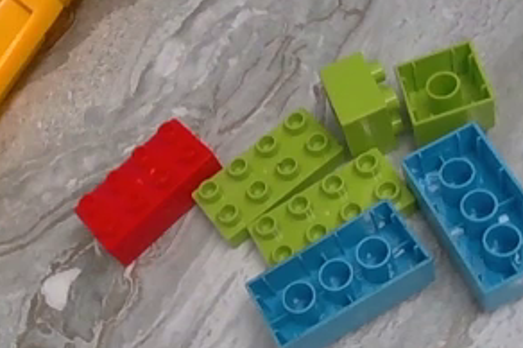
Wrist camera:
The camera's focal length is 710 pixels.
- Measure the width of the translucent lime-green studded plastic brick at (366, 108) from the image. [millimetres] No need to be exact.
- 25 mm.
- Looking at this picture, how long is the lime green lego at (298, 153), in millimetres? No need to be exact.
- 62 mm.
- What's the physical length of the translucent lime-green studded plastic brick at (366, 108), in millimetres? No need to be exact.
- 42 mm.
